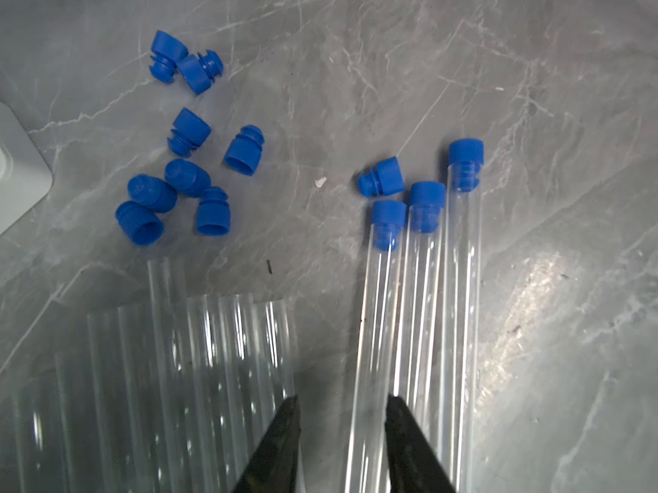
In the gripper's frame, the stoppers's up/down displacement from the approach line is 4.5 centimeters up.
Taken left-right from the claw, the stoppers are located 7.7 centimeters to the left.
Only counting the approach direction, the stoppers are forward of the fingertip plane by 8.2 centimeters.
